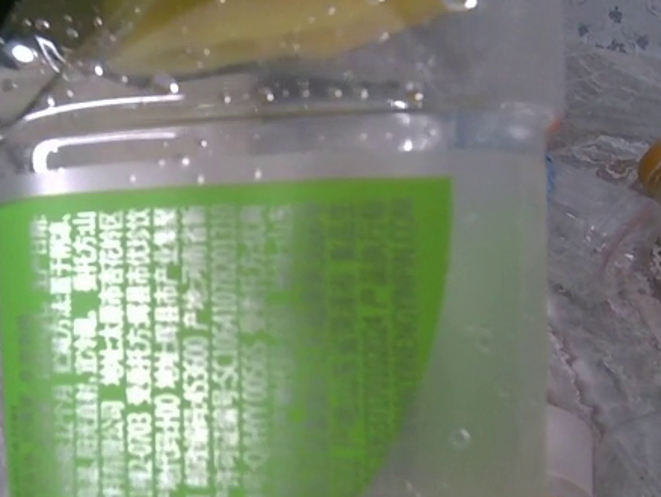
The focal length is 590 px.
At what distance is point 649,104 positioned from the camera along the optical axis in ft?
1.561

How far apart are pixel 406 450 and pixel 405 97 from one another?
0.031m

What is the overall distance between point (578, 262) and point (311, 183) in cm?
37.4

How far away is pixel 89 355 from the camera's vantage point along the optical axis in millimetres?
49

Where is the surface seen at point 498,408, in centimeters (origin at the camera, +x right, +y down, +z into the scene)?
(1.5, 1.5, 5.4)

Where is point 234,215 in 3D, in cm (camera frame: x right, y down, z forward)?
(-0.8, -0.3, 5.1)

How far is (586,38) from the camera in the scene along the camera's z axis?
1.859 ft

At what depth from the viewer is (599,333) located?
352 millimetres

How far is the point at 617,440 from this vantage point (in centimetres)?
30.8

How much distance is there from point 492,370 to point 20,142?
0.158ft

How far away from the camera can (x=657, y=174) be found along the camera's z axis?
1.261 ft

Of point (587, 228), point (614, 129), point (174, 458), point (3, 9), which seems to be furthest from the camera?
point (614, 129)

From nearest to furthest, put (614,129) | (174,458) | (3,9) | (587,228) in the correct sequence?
(174,458)
(3,9)
(587,228)
(614,129)

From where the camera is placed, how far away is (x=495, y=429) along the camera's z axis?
0.053 meters

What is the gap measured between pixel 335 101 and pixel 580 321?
1.132ft

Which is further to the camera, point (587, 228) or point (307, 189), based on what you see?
point (587, 228)

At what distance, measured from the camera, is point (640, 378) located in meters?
0.329

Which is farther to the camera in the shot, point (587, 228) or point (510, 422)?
point (587, 228)

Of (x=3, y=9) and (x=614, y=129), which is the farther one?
(x=614, y=129)

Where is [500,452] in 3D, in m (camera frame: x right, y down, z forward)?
(0.015, 0.018, 0.053)

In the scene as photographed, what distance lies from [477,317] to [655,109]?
1.601 ft

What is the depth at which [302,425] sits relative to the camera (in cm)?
4.9
